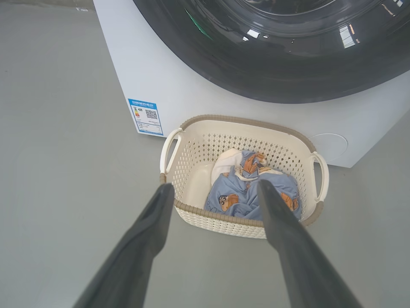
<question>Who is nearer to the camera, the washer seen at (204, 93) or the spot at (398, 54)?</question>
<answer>The spot at (398, 54).</answer>
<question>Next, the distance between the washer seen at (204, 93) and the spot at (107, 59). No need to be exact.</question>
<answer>562 mm.</answer>
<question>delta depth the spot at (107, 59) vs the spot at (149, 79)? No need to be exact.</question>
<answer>372 mm.</answer>
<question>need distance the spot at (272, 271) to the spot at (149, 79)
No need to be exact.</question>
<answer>442 mm.</answer>
